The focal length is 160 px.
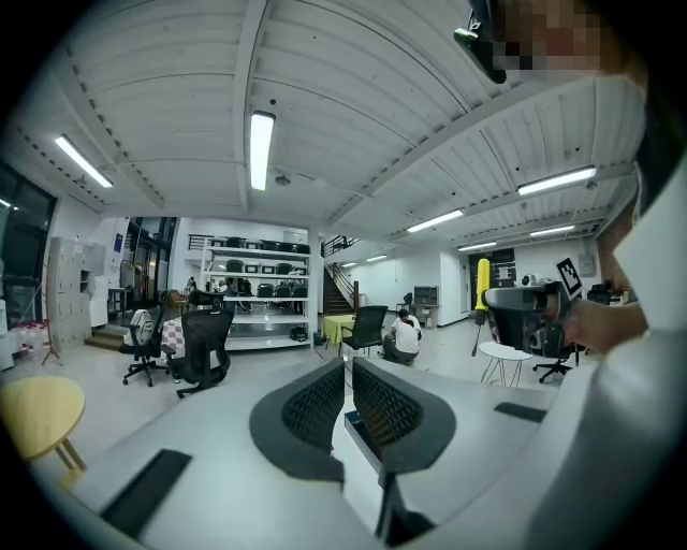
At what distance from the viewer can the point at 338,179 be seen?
2.354 meters

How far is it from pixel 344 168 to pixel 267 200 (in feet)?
5.436

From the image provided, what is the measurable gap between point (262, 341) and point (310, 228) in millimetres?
2597

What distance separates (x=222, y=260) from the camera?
9.184 ft

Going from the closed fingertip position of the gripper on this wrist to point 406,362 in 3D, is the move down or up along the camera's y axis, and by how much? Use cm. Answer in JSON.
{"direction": "down", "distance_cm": 132.6}

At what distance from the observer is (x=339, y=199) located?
2921mm

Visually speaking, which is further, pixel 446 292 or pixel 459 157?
pixel 446 292

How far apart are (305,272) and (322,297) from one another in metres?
2.281

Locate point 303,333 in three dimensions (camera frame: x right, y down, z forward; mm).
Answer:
(-840, 1099, 3028)

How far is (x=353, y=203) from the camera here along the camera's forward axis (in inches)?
114.29

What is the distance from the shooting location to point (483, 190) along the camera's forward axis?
2200mm

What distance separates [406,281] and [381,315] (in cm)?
353.8

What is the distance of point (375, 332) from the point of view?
2203mm

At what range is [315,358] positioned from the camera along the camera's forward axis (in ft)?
8.580

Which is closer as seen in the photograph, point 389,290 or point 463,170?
point 463,170

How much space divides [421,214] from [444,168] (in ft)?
5.010

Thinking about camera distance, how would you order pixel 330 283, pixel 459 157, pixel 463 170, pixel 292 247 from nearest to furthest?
pixel 459 157 → pixel 463 170 → pixel 292 247 → pixel 330 283

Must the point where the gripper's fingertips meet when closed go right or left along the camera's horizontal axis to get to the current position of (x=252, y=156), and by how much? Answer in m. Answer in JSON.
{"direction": "left", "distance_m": 0.967}

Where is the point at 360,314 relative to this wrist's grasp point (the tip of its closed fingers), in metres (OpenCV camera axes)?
(0.173, 0.429, 1.980)

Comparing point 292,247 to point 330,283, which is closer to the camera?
point 292,247

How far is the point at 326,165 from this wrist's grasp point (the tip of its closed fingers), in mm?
2533

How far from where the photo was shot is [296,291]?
3.007 m

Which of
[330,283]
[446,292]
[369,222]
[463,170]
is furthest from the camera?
[330,283]

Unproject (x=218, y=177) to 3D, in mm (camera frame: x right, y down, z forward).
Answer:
(-1980, -1547, 1900)

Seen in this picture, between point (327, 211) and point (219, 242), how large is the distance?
2.248 metres

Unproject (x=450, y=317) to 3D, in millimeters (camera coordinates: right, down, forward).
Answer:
(3433, 1324, 4767)

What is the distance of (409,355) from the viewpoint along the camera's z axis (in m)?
2.231
